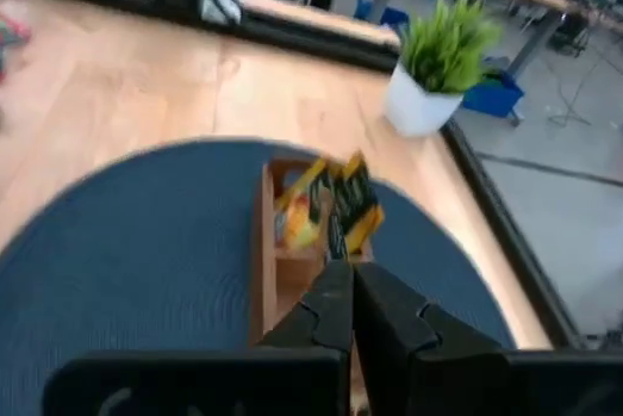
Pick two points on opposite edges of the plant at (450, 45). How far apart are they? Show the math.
True size ≈ 8.5 cm
Opposite edges: (430, 19), (477, 82)
Apparent size = √((477 - 430)² + (82 - 19)²) = 79 px
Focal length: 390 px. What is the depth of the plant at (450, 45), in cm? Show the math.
Depth = focal length × true size / apparent size = 390 × 8.5 / 79 = 42.0 cm
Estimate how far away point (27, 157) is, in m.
0.299
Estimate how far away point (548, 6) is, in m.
2.133
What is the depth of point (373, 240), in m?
0.350
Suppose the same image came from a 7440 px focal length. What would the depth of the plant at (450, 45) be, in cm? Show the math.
Depth = focal length × true size / apparent size = 7440 × 8.5 / 79 = 800.5 cm
